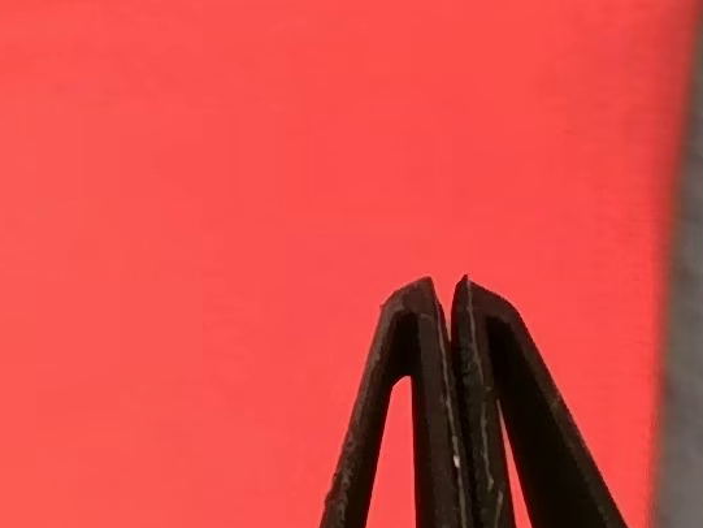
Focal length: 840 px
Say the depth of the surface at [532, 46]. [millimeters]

188 mm

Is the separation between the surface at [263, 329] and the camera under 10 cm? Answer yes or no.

no

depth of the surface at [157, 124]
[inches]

8.9 in

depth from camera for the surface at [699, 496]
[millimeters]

185 mm

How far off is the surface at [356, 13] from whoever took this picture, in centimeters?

20.1 cm

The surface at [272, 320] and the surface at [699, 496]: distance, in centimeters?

11.4 cm

